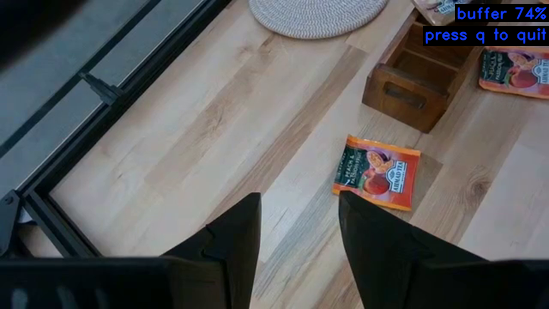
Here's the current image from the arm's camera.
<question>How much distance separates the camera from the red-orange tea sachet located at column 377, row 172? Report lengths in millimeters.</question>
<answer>278 millimetres</answer>
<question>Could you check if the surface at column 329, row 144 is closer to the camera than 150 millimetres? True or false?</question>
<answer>false</answer>
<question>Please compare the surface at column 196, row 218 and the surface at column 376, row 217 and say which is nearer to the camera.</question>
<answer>the surface at column 376, row 217</answer>
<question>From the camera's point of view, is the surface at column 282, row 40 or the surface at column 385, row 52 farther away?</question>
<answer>the surface at column 282, row 40</answer>
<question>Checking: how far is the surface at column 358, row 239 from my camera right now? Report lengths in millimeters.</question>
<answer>86 millimetres</answer>
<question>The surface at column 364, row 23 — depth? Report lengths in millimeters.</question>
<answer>348 millimetres</answer>
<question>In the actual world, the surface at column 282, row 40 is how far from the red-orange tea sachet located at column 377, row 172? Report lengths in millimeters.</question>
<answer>213 millimetres</answer>
